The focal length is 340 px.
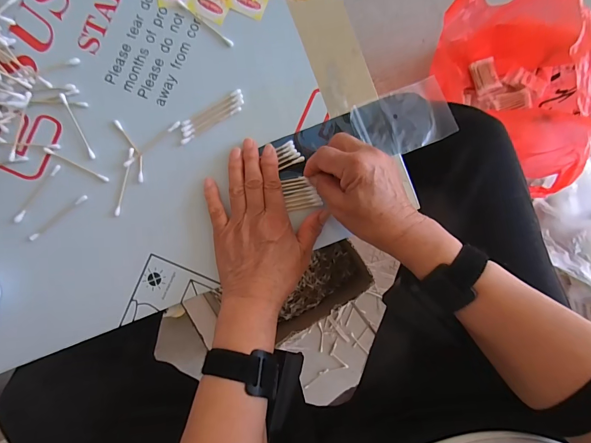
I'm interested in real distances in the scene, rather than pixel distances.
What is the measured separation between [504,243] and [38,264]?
1.558ft

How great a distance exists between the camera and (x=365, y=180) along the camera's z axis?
0.942 ft

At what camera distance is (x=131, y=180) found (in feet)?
1.16

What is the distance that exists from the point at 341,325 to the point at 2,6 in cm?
77.4

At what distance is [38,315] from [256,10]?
1.308 ft

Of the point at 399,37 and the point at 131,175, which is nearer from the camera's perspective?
the point at 131,175

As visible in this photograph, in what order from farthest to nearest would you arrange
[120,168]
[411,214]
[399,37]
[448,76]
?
[399,37]
[448,76]
[120,168]
[411,214]

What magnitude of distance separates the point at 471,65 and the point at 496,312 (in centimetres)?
71.6

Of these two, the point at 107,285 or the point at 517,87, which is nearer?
the point at 107,285

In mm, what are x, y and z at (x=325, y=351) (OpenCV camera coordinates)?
(73, 310, 808)

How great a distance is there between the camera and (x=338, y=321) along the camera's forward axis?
0.81 meters

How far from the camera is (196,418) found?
10.46 inches

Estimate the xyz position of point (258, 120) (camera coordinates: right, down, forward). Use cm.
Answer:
(-3.9, -10.8, 36.2)

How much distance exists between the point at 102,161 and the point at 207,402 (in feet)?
0.85

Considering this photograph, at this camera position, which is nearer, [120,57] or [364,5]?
[120,57]

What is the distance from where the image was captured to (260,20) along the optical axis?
1.181 ft

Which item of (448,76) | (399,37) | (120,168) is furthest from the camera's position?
(399,37)

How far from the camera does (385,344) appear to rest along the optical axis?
350 mm

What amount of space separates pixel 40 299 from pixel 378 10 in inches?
35.95

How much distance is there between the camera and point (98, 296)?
357mm

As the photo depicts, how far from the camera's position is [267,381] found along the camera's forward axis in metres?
0.28

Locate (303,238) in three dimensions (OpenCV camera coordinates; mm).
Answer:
(8, 18, 344)

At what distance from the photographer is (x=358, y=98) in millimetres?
365
